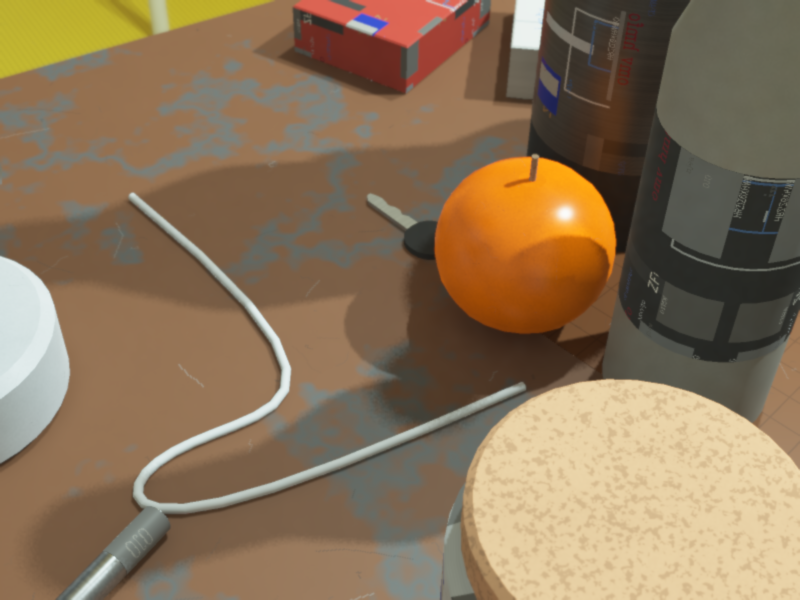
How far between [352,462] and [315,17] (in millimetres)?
261

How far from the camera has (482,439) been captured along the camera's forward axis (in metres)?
0.390

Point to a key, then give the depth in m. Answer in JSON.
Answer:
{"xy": [413, 229], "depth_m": 0.467}

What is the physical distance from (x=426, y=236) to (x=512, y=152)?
76 mm

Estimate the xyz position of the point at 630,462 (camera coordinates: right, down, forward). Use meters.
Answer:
(0.053, 0.037, 0.254)

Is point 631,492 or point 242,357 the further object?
point 242,357

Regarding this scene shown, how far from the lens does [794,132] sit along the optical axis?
0.986 ft

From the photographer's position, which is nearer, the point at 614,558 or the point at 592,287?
the point at 614,558

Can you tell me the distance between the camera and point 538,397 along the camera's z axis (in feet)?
0.879

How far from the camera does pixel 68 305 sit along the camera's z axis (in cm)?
43.5

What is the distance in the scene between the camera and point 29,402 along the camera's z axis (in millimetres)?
372

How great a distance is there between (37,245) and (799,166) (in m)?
0.302

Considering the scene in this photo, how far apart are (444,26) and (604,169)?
6.11 inches

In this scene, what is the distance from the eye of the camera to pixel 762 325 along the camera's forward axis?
0.353m

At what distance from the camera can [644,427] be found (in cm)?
26.1

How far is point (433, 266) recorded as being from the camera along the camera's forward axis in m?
0.455

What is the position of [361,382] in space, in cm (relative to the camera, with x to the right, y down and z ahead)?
(-1.4, 3.0, 40.8)

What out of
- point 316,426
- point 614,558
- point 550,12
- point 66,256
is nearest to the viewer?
point 614,558
